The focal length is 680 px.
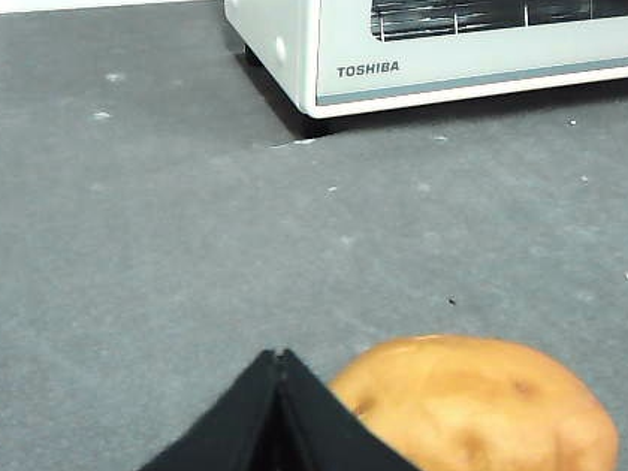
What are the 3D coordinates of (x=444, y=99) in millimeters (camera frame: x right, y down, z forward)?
(85, -89, 449)

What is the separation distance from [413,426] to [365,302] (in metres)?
0.136

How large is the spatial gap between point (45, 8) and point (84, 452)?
57.1cm

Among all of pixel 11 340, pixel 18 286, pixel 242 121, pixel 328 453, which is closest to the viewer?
pixel 328 453

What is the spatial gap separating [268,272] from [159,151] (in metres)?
0.145

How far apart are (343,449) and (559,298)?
0.870 ft

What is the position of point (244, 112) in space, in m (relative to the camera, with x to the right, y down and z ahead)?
(-0.050, -0.088, 0.486)

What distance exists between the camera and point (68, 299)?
0.313 meters

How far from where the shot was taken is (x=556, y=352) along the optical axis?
0.986ft

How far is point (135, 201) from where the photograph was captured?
1.265 ft

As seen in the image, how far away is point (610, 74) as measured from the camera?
48.6 cm

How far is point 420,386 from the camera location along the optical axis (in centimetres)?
19.8

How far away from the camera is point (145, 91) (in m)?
0.512

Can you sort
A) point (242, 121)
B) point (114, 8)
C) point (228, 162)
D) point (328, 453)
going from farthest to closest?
point (114, 8), point (242, 121), point (228, 162), point (328, 453)

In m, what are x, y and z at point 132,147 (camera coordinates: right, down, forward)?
(-0.119, -0.058, 0.437)

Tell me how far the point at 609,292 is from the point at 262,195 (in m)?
0.189

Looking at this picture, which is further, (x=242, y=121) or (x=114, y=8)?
(x=114, y=8)

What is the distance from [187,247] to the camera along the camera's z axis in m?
0.351

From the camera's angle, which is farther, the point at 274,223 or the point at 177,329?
the point at 274,223

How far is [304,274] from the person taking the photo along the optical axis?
1.103ft

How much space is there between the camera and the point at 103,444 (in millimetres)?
248

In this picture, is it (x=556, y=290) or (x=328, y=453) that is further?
(x=556, y=290)

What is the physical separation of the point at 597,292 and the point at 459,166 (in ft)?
0.417
